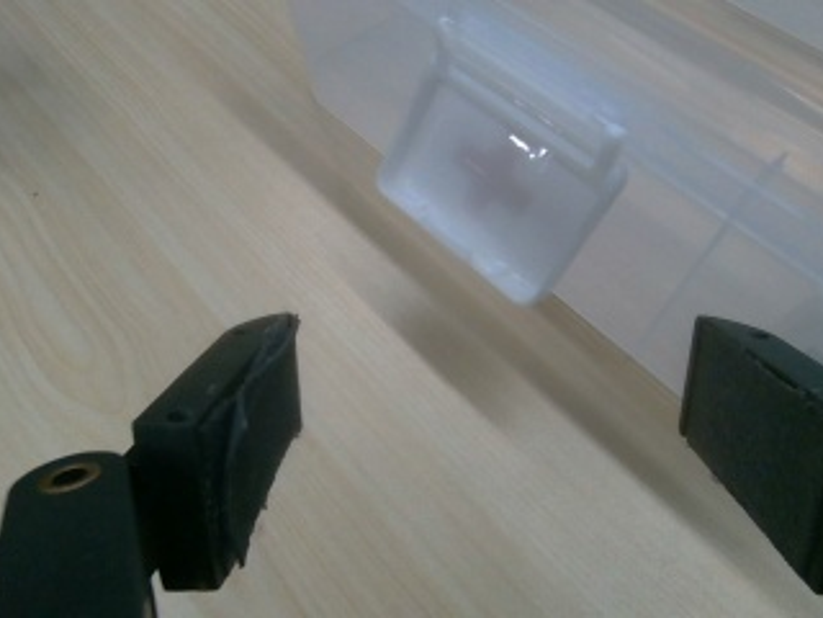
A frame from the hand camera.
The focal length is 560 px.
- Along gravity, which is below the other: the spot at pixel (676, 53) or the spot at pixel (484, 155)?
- The spot at pixel (676, 53) is lower.
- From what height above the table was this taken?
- It's 196 millimetres up.
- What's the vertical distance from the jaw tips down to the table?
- The tips are 94 millimetres up.
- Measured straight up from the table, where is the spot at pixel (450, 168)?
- It's 62 millimetres up.
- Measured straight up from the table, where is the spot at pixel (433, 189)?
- It's 56 millimetres up.
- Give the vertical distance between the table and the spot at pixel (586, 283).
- Its height is 18 millimetres.
